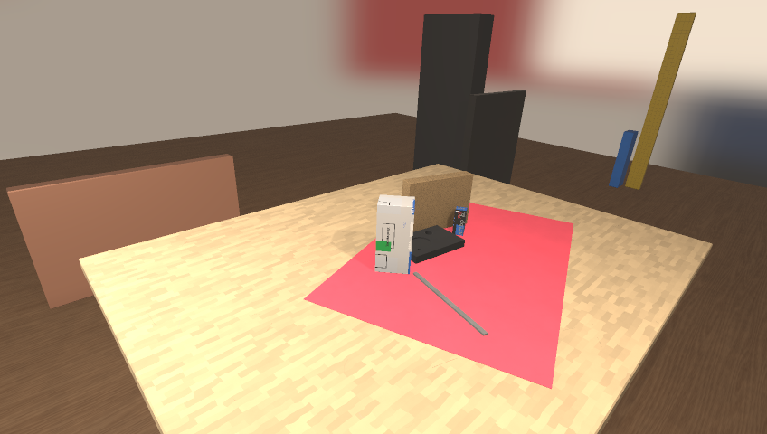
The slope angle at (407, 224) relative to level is 90°.
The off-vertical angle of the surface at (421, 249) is 86°.
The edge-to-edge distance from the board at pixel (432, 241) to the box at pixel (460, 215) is 2.2cm.
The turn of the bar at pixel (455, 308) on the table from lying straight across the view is 60°.
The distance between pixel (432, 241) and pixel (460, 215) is 10.9cm.
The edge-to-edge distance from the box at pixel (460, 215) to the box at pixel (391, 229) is 17.6cm.
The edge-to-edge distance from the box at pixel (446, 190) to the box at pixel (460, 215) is 1.2cm.
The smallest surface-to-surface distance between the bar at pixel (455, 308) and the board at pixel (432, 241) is 3.5cm.
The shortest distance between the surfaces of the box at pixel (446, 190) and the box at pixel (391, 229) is 11.4cm.
